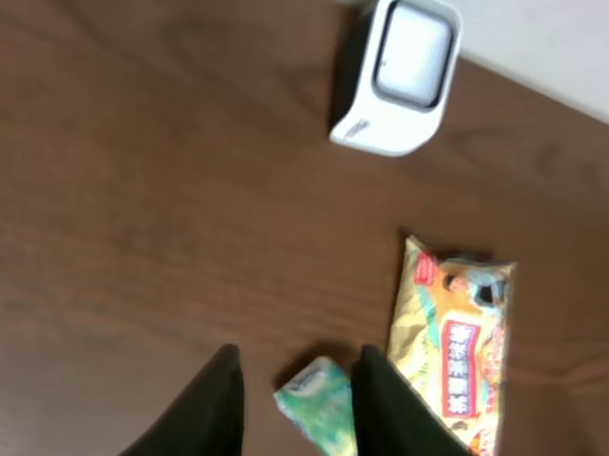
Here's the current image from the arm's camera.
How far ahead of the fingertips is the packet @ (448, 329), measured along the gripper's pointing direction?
About 245 millimetres.
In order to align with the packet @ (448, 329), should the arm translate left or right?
Right.
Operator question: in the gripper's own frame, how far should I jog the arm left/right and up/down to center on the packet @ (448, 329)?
Right by 137 millimetres / down by 200 millimetres.
